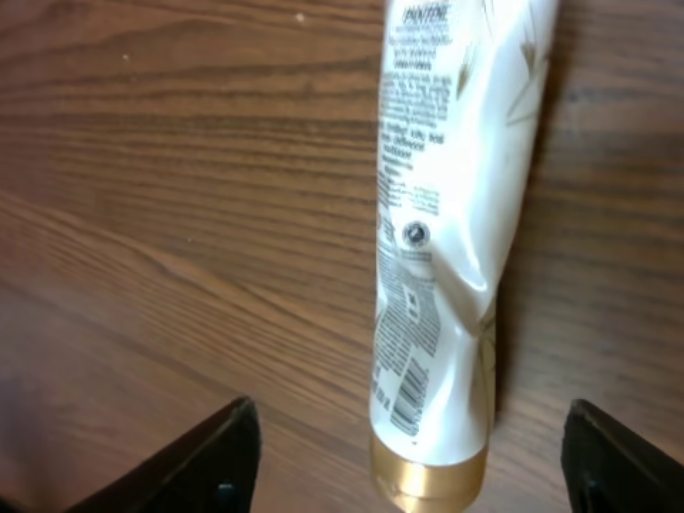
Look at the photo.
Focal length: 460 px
- forward gap from the gripper tips along the approach axis to the tube at pixel (465, 61): 54 mm.
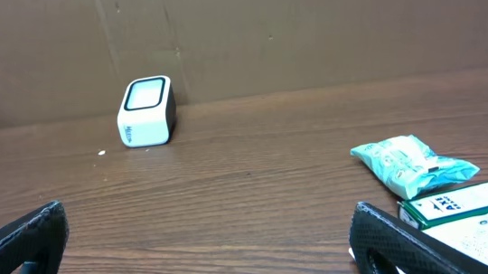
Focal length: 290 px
- forward gap from the gripper tips along the approach axis to the teal packet at pixel (409, 168): 171 mm.
